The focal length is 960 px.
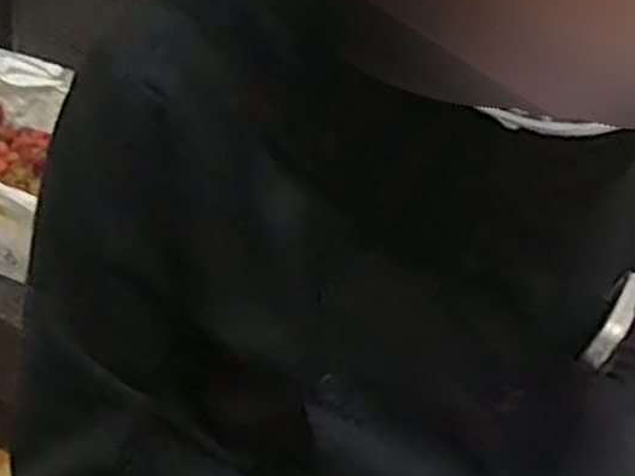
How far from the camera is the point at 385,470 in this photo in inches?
21.73

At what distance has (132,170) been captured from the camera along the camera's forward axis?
0.468 m

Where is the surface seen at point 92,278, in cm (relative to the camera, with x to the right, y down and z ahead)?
(-11.7, 2.1, 48.9)

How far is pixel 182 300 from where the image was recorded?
19.62 inches

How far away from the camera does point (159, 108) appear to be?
0.455m

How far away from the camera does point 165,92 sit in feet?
1.482

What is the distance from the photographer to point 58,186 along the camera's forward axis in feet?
1.519

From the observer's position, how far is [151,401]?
20.04 inches

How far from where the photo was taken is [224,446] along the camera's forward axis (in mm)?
517

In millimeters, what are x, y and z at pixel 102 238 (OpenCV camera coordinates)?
(-110, 0, 480)

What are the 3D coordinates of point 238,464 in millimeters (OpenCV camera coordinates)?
(-43, 125, 522)

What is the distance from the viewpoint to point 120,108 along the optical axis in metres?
0.449
